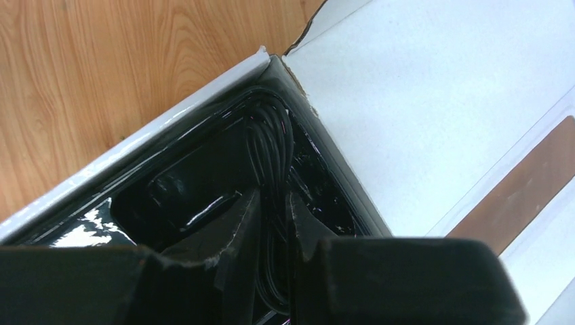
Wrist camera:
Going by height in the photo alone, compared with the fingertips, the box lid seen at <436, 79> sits higher.
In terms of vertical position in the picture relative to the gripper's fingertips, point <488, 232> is further down.
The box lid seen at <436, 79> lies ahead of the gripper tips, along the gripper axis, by 0.06 m.
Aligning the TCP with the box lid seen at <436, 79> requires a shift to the right.
